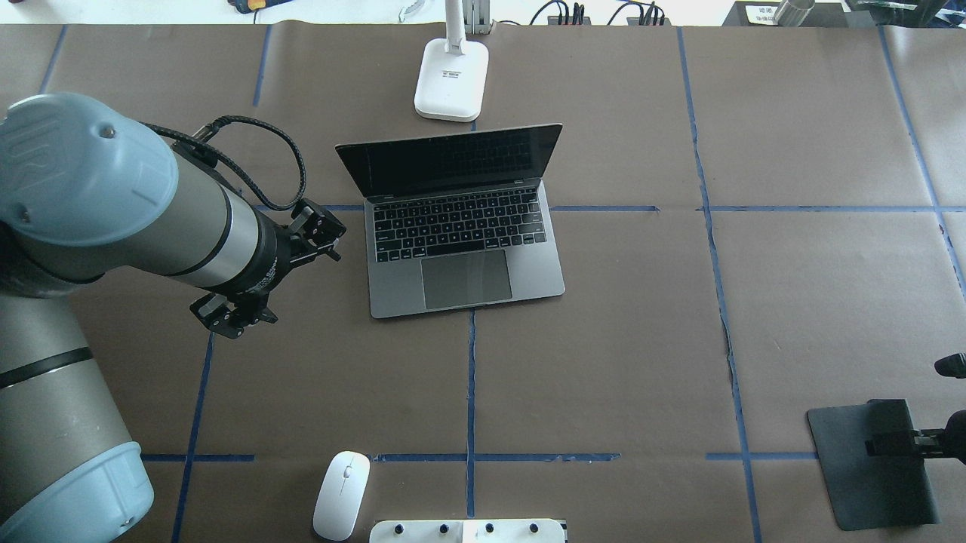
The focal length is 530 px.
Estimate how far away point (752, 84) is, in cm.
99.4
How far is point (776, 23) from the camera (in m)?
1.06
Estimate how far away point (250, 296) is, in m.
0.44
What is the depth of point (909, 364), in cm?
81.7
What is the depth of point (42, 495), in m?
0.28
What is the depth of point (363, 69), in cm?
99.6
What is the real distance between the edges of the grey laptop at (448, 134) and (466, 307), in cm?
30.6
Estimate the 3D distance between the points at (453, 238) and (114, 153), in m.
0.62
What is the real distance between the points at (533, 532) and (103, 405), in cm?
56.1
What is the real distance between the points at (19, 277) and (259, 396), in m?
0.54
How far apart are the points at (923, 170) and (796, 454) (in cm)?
57.7
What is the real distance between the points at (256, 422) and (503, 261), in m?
0.44
